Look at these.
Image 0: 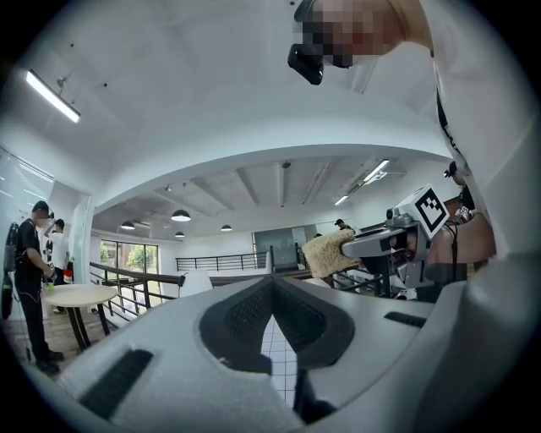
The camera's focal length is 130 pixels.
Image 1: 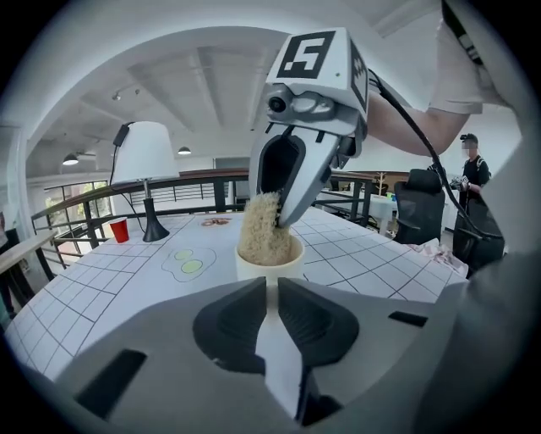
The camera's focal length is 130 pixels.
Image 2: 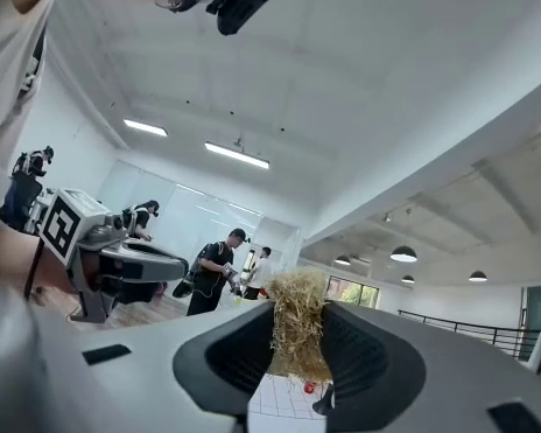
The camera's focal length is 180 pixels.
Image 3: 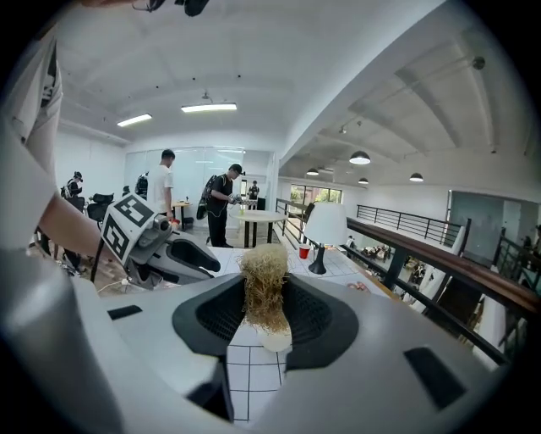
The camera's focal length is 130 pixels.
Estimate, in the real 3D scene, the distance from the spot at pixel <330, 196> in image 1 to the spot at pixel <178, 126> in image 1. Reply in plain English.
Straight line: 5.97 m.
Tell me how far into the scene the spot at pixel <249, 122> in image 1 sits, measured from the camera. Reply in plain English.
4.50 m.
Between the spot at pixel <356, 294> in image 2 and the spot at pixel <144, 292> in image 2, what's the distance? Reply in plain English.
Approximately 7.07 m.
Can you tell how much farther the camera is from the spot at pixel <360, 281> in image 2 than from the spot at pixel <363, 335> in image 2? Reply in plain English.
5.67 m.
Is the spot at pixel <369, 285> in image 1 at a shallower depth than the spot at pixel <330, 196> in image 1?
yes
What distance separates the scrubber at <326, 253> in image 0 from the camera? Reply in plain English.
It's roughly 0.20 m from the lens.
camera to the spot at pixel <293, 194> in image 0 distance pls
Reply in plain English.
The camera is 5.88 m from the spot at pixel <293, 194> in image 0.
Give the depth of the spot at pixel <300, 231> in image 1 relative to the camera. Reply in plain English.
The camera is 0.44 m from the spot at pixel <300, 231> in image 1.
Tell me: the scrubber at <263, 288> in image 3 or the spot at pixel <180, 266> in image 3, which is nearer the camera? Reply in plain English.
It's the scrubber at <263, 288> in image 3.
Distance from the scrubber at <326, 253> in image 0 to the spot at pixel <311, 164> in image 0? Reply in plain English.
Around 4.39 m.
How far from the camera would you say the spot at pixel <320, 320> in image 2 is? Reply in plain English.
It's about 0.09 m away.
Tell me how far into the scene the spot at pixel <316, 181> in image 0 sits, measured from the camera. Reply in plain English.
Estimated at 4.67 m.
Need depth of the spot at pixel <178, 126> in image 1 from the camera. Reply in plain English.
Approximately 3.82 m.
